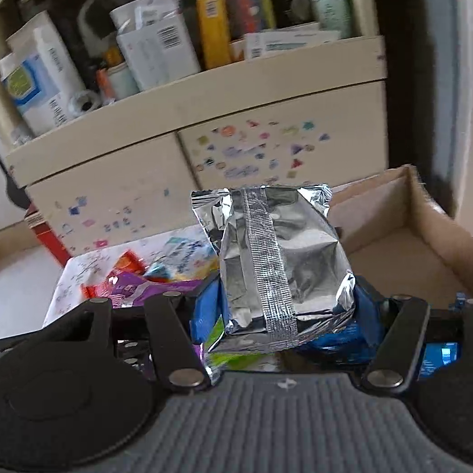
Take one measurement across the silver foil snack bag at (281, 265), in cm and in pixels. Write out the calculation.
Physical size ≈ 5.2 cm
Endpoints: (220, 273), (346, 257)
Size in the image = √((346 − 220)² + (273 − 257)²) = 127 px
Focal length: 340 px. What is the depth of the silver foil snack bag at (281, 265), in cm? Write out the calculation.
Depth = focal length × physical size ÷ size in the image = 340 × 5.2 ÷ 127 = 13.9 cm
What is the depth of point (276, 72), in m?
0.368
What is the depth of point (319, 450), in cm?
4.0
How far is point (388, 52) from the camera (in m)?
0.458
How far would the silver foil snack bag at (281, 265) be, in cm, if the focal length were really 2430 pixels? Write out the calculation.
Depth = focal length × physical size ÷ size in the image = 2430 × 5.2 ÷ 127 = 99.5 cm
